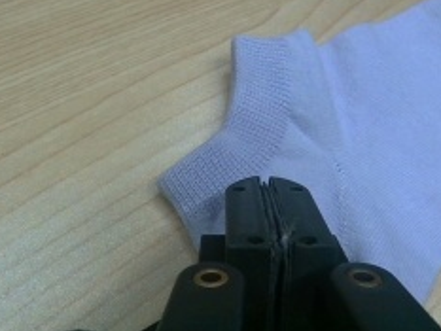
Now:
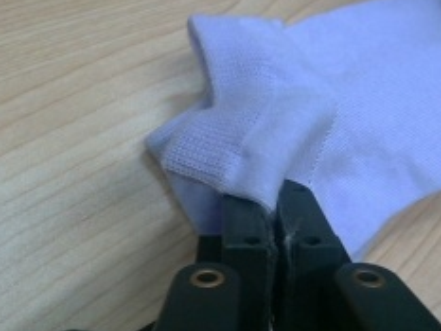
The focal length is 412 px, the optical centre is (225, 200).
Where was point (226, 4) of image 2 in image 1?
[263, 14]
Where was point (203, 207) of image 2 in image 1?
hidden
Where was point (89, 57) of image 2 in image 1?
[120, 85]
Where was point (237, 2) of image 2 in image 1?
[275, 11]
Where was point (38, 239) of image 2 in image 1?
[71, 292]
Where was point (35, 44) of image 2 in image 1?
[62, 75]
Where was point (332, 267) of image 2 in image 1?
on the gripper
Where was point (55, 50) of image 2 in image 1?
[84, 80]
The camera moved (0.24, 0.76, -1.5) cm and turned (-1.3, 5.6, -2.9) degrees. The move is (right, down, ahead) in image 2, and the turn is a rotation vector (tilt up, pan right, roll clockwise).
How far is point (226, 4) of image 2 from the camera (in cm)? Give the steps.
In image 1: (263, 14)
Lens distortion: small
With the camera's turn undone = (263, 14) rotated by (1.3, -5.6, 2.9) degrees = (232, 5)
Disparity in x = 232 - 226 = 6 px, too small to triangulate
Depth: about 16.7 cm
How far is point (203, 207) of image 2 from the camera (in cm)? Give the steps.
In image 1: hidden, so can't triangulate
Depth: about 10.2 cm
